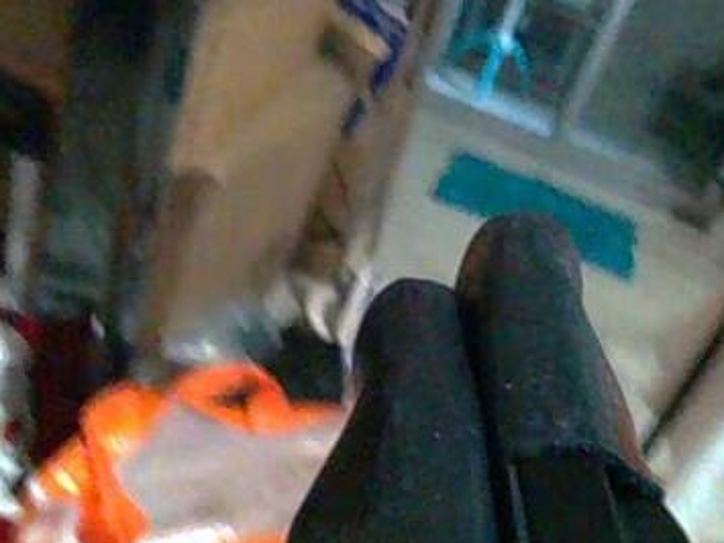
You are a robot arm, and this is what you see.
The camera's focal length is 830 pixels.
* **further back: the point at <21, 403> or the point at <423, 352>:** the point at <21, 403>
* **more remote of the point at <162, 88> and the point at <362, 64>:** the point at <362, 64>
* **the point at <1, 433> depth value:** 0.899 m
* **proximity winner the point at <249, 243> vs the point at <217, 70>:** the point at <217, 70>
